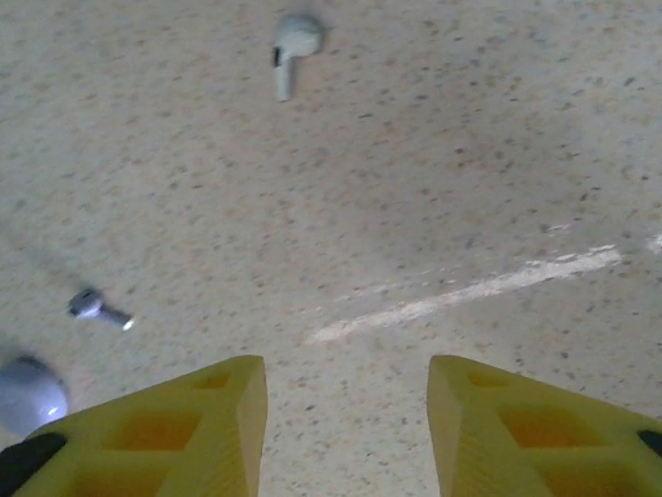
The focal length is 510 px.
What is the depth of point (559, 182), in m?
0.184
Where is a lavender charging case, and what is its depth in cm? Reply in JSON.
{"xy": [26, 392], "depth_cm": 28.9}
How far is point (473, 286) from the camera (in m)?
0.208
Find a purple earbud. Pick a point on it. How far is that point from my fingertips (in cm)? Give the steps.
Where the fingertips would meet: at (346, 380), depth ≈ 9.3 cm
Purple earbud: at (99, 308), depth ≈ 26.7 cm
Ahead = object depth − fingertip depth = 26.7 − 9.3 = 17.4 cm
Right of the fingertips ≈ -12.9 cm
Down from the fingertips ≈ 2.7 cm
Distance = √(ahead² + right² + down²) = √(17.4² + (-12.9)² + 2.7²) = 21.8 cm
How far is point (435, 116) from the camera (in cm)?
18.9
